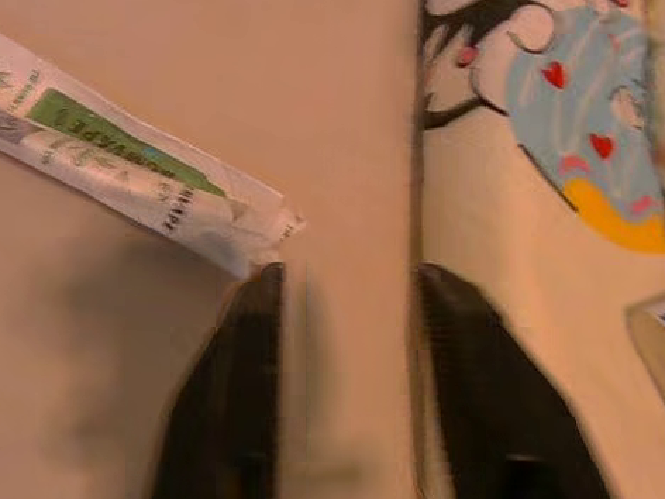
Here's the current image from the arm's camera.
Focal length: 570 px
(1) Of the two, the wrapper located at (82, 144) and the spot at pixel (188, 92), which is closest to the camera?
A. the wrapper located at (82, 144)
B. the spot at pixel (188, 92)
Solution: A
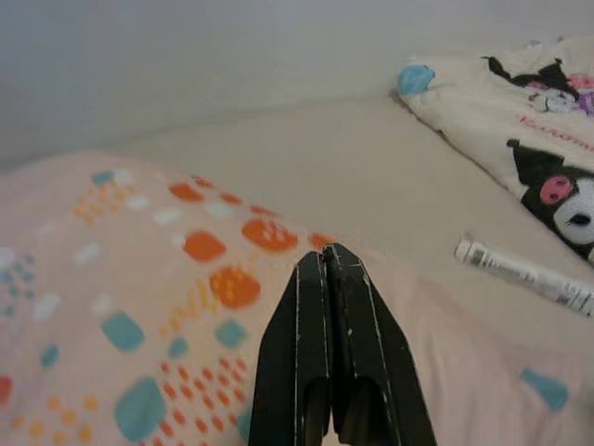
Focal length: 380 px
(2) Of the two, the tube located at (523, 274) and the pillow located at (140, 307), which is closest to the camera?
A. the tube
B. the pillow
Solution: B
